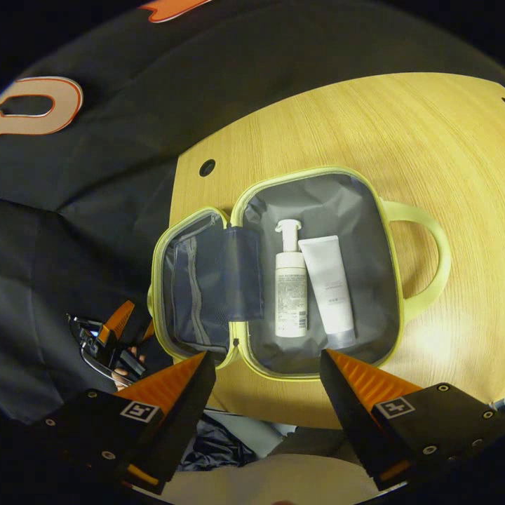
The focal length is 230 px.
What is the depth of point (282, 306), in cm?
30.1
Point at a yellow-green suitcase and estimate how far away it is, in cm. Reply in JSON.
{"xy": [304, 178], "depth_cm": 30.0}
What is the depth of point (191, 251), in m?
0.430
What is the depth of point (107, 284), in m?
0.729
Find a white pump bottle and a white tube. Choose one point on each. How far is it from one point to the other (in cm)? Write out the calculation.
White pump bottle: pixel (291, 294), depth ≈ 29.9 cm
White tube: pixel (333, 284), depth ≈ 28.0 cm
Gap in the image plane ≈ 5.6 cm
Depth gap = 29.9 − 28.0 = 1.9 cm
Total distance = √(gap in the image plane² + depth gap²) = √(5.6² + 1.9²) = 5.9 cm
